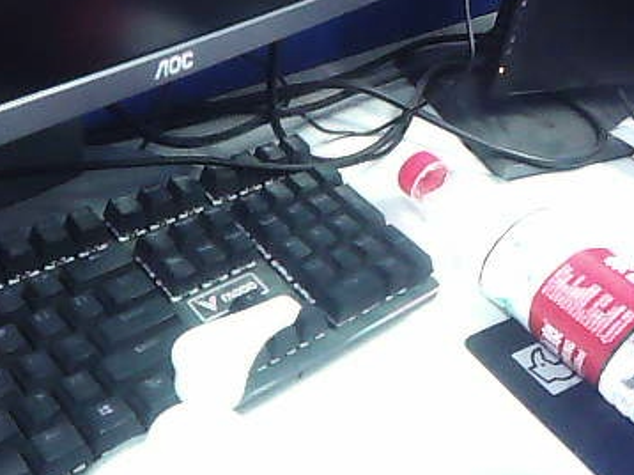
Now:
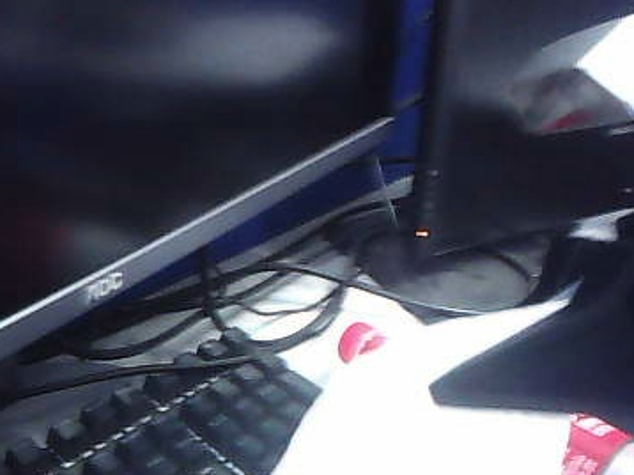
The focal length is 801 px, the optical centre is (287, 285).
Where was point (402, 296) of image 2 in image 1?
[467, 133]
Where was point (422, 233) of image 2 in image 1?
[499, 69]
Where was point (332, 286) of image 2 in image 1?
[396, 112]
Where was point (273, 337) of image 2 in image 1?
[332, 155]
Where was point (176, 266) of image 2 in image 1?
[242, 70]
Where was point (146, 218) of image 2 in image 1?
[224, 0]
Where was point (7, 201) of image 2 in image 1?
out of view
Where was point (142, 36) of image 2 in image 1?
out of view
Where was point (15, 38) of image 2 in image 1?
out of view
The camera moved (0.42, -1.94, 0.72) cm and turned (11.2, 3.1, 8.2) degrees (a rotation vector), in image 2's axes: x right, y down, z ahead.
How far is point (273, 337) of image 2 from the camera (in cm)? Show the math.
In image 1: (332, 155)
Lens distortion: small
With the camera's turn undone = (332, 155) rotated by (-11.2, -3.1, -8.2) degrees = (281, 310)
Shift in y = 310 - 337 = -27 px
Pixels from centre = 310 - 285 = 25 px
Depth = (focal length * move down - pixels from centre * move ahead) / shift = (801 * (-1.94) - 25 * 0.72) / (-27) = (-1553.94 - 18) / (-27) = -1571.94 / (-27) = 58.2 cm
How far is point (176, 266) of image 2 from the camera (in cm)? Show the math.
In image 1: (242, 70)
Lens distortion: small
With the camera's turn undone = (242, 70) rotated by (-11.2, -3.1, -8.2) degrees = (182, 242)
Shift in y = 242 - 266 = -24 px
Pixels from centre = 242 - 285 = -43 px
Depth = (focal length * move down - pixels from centre * move ahead) / shift = (801 * (-1.94) - (-43) * 0.72) / (-24) = (-1553.94 - (-30.96)) / (-24) = -1522.98 / (-24) = 63.5 cm
